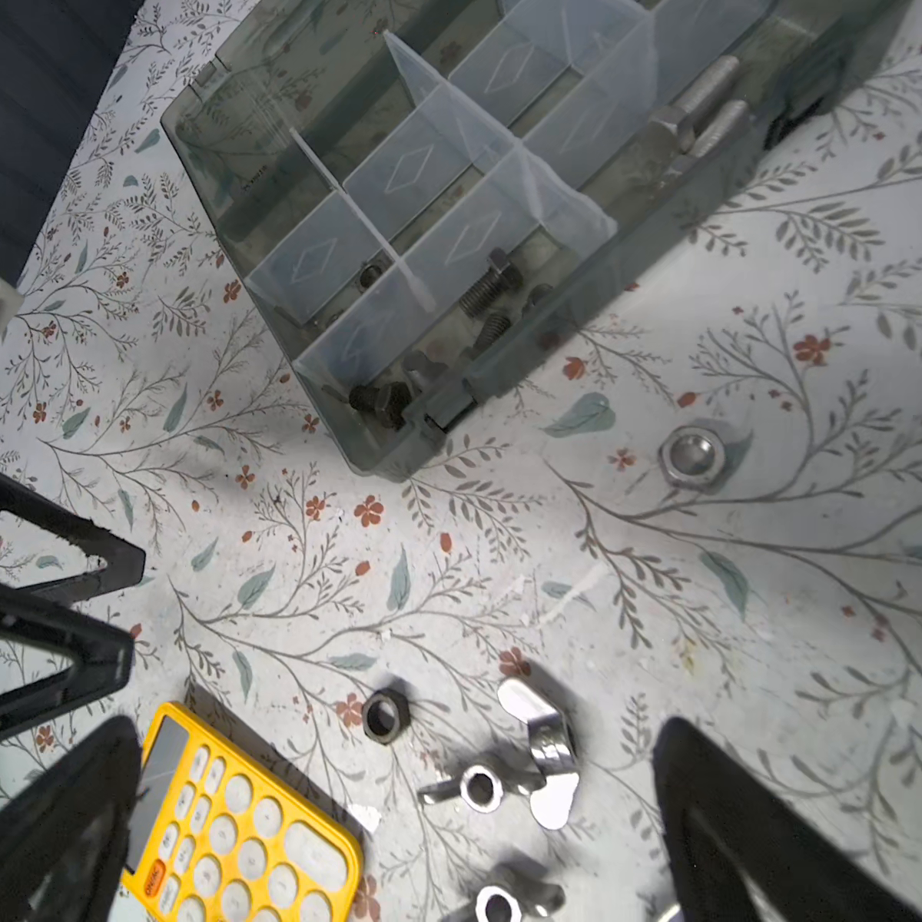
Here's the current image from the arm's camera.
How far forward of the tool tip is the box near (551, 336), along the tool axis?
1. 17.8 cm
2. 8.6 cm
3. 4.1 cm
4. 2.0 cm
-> 1
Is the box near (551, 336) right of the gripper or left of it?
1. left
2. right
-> 2
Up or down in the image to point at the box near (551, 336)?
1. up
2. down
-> 1
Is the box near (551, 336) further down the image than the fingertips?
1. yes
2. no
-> 2
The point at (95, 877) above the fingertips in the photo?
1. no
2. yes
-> 1
